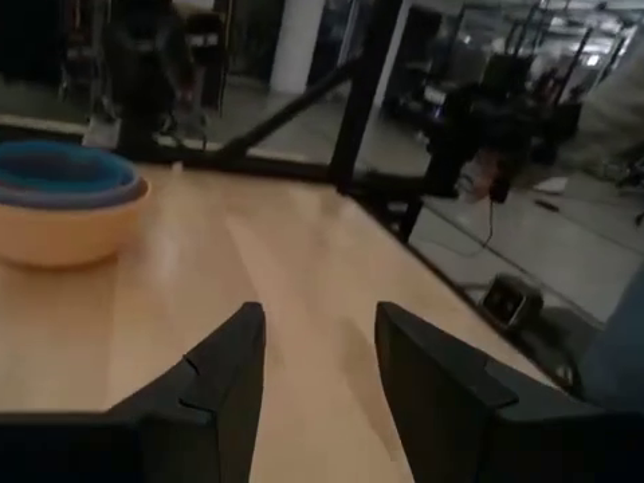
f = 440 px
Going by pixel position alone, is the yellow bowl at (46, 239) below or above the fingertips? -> Above.
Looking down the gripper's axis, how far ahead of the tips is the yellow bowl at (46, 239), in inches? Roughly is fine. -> About 9 in.
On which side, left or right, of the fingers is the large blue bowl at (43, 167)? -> Left.
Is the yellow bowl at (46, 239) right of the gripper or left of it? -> Left.
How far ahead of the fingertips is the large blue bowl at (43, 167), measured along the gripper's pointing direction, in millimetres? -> About 344 mm.
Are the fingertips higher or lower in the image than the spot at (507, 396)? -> Higher.
